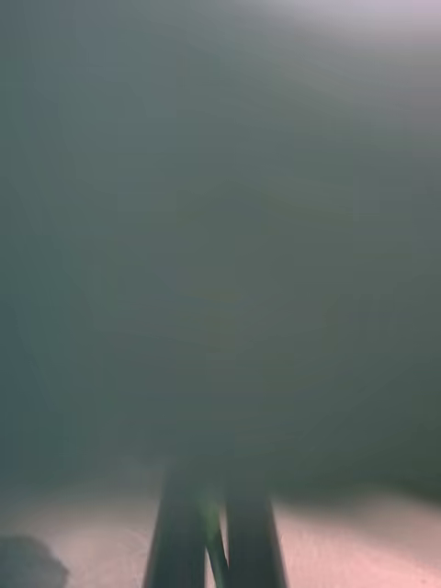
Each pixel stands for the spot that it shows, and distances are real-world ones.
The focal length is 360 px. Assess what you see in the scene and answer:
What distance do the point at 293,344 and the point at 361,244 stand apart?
0.037m

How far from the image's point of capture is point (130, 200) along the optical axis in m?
0.107

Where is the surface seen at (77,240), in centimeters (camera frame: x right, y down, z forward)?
(-4.2, -1.6, 10.7)

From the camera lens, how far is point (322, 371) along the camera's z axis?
0.111 m

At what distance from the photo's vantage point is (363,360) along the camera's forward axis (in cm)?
11.1

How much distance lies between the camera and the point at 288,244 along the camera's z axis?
110 mm

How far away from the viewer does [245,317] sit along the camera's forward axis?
0.359ft

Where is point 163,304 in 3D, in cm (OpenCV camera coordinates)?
(-1.7, 0.3, 10.8)

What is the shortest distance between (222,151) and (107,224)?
4.1 cm

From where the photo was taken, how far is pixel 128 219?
107mm

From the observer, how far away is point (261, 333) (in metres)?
0.110

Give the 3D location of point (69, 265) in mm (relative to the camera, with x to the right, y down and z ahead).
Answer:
(-44, -8, 107)

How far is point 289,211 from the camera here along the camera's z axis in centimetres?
11.0

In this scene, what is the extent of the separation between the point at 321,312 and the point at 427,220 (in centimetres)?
4.4

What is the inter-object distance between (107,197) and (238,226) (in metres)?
0.040

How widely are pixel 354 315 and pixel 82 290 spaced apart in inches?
3.26

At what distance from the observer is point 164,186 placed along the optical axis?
108 millimetres
